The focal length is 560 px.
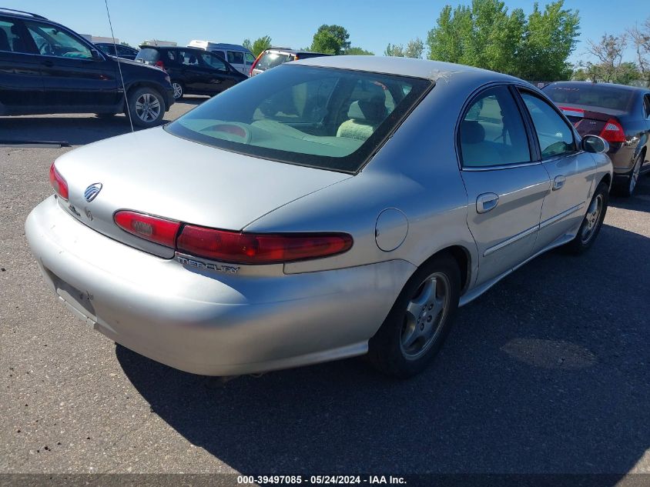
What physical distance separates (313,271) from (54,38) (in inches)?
349

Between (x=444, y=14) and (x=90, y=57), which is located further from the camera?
(x=444, y=14)

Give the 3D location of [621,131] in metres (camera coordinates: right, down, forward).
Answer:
(3.83, -1.44, 7.28)

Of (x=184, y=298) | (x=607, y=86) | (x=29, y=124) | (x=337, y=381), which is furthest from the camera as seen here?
(x=29, y=124)

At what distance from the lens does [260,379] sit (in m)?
2.87

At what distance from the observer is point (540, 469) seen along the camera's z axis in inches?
96.0

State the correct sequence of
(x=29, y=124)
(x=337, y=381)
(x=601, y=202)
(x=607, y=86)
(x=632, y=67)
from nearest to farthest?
(x=337, y=381), (x=601, y=202), (x=607, y=86), (x=29, y=124), (x=632, y=67)

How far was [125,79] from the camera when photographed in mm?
9963

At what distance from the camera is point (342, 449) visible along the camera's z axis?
2437 millimetres

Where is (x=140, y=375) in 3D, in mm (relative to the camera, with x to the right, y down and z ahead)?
(-927, 665, 2829)

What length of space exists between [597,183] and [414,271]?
3.06m

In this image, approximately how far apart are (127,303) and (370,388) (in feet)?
4.34

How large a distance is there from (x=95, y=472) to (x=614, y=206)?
7.25 meters

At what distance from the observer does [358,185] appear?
2.41m

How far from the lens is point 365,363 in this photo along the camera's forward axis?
9.87 feet

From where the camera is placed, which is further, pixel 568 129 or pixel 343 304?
pixel 568 129

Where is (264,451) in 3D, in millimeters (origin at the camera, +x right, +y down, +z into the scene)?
(-257, 884, 2393)

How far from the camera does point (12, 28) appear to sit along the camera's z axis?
8613 mm

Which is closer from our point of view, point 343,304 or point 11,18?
point 343,304

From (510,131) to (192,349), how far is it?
2.51 metres

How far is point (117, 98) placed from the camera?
997cm

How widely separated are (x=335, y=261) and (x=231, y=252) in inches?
16.5

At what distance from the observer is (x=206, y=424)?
253 cm
